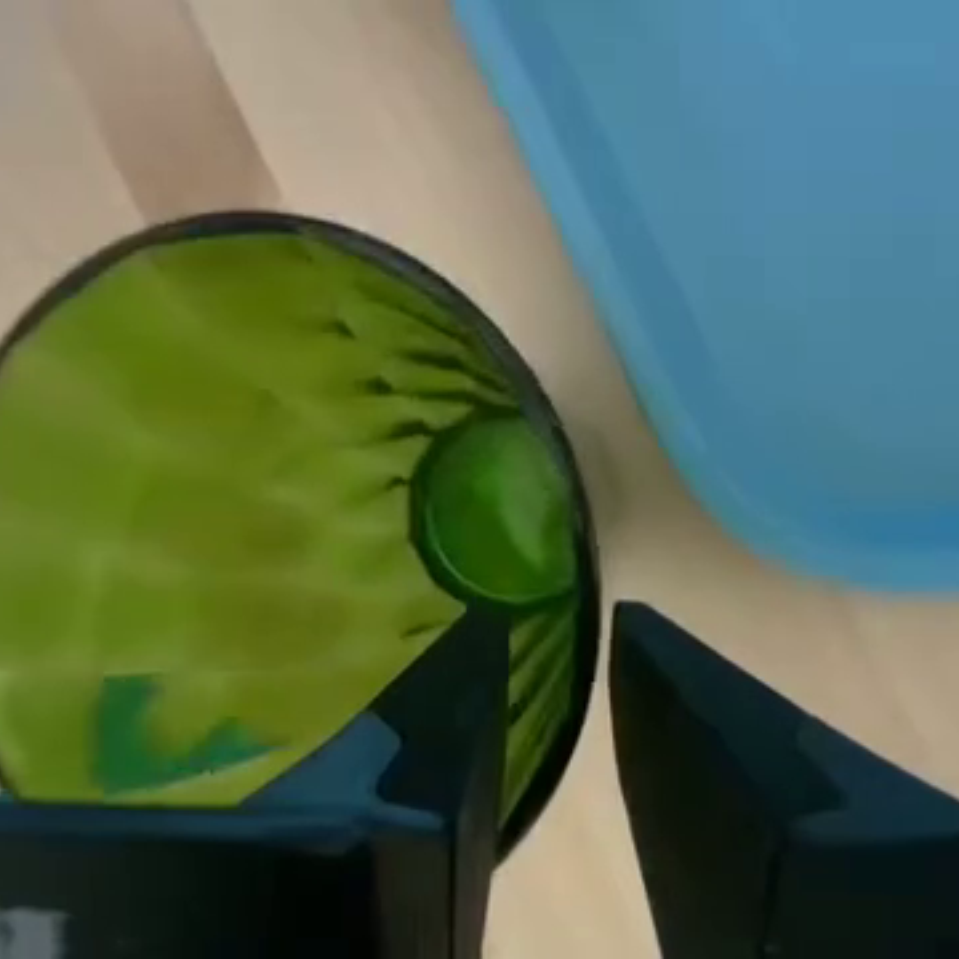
Moving forward 69 mm along where it's aimed, does the hand stay short of the tray near x=936, y=214? True or false?
=> True
how much left or right till im lined up with the tray near x=936, y=214
=> 107 mm to the right
In the end effector frame, what up/down move lines me up with the tray near x=936, y=214?
=> 46 mm up
